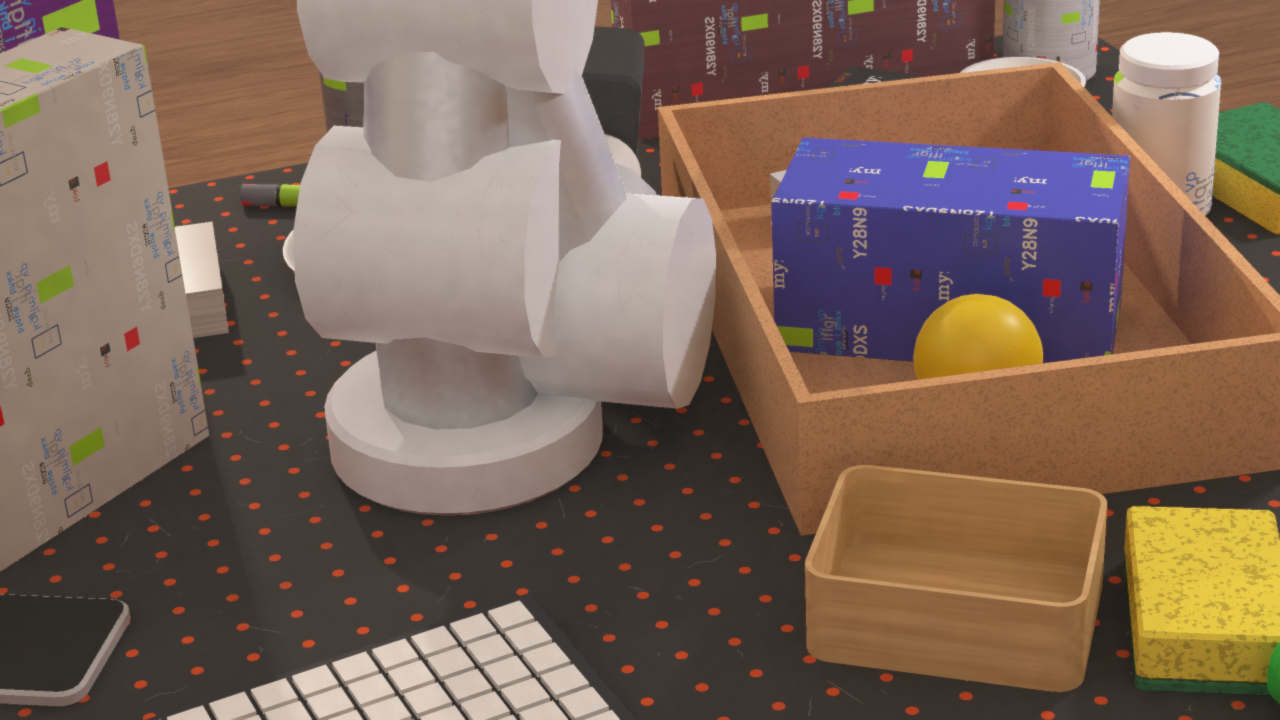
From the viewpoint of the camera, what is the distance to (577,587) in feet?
3.529

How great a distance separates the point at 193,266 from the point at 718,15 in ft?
1.331

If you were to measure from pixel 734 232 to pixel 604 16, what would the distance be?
7.092ft

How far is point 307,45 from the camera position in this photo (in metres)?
1.096

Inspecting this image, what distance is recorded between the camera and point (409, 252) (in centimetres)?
108.7

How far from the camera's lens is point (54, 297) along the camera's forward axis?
3.607 ft

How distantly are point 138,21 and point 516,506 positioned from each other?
2.641m

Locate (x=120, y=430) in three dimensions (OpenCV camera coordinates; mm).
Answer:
(-268, 36, 1160)

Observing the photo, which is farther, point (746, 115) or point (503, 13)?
point (746, 115)

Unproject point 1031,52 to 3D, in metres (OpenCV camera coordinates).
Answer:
(0.273, -0.215, 1.572)

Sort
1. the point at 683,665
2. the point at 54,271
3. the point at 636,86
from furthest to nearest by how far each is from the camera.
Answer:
1. the point at 636,86
2. the point at 54,271
3. the point at 683,665

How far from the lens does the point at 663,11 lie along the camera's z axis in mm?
1504

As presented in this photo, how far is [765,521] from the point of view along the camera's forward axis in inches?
44.00

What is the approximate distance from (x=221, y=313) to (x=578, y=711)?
1.485ft

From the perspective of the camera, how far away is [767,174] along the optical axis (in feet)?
4.676

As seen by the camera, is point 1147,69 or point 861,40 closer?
point 1147,69

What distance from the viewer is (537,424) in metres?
1.143
